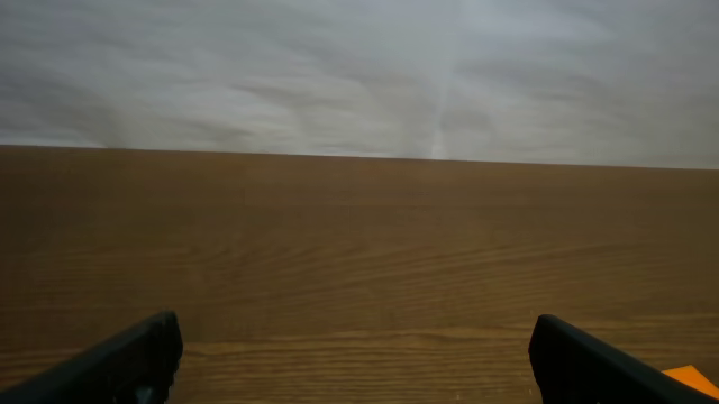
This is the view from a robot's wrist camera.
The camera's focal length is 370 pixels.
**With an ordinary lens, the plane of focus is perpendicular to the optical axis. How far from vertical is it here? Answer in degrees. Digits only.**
30

